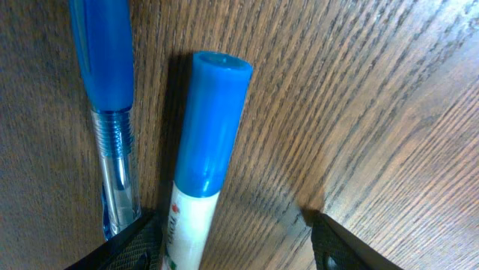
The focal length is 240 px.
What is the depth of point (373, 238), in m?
0.10
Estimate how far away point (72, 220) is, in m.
0.10
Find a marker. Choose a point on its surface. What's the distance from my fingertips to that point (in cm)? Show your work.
Where the fingertips would meet: at (236, 223), depth ≈ 9.5 cm
Marker: at (221, 72), depth ≈ 5.4 cm
Ahead = object depth - fingertip depth = 5.4 - 9.5 = -4.1 cm
Right of the fingertips ≈ -0.3 cm
Down from the fingertips ≈ -4.9 cm
Straight-line distance = √(ahead² + right² + down²) = √((-4.1)² + (-0.3)² + (-4.9)²) = 6.4 cm
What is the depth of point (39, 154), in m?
0.08
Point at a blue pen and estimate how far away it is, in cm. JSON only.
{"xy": [100, 16], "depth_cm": 5.0}
